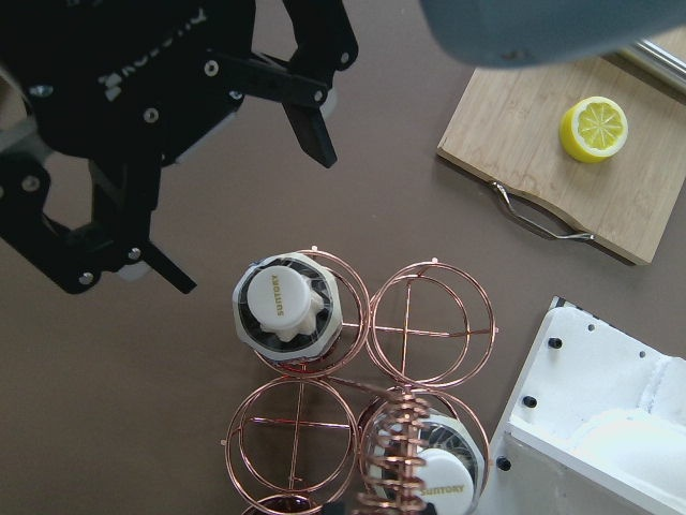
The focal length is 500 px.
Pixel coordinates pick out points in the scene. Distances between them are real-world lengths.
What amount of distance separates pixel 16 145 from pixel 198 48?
0.205 ft

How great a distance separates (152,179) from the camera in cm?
17.6

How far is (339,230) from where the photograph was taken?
1.510 ft

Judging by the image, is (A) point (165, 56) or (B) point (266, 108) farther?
(B) point (266, 108)

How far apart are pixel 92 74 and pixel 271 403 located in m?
0.345

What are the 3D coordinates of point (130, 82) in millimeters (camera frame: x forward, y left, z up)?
(154, 66, 55)

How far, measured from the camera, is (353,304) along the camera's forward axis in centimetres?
45.6

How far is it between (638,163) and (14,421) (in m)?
0.613

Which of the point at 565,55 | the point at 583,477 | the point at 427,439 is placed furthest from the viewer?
the point at 583,477

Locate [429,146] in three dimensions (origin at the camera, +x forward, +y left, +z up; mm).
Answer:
(479, -82, 109)

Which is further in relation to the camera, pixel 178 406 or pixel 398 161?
pixel 398 161

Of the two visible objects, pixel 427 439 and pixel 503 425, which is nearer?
pixel 427 439

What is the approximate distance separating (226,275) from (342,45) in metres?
0.283

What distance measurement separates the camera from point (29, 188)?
6.07 inches

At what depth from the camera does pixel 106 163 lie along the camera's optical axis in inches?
6.47

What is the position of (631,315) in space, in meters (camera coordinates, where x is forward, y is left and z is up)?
(0.494, -0.286, -0.055)

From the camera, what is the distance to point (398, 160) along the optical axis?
1.553 ft

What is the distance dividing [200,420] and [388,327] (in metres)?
0.183

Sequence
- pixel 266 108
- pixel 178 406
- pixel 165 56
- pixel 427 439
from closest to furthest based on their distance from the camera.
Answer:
pixel 165 56
pixel 427 439
pixel 178 406
pixel 266 108

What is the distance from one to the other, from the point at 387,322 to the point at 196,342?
17.1cm

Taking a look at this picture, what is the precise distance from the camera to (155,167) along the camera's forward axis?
17.5cm

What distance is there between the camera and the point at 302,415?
442 mm

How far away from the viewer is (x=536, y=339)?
47.6cm
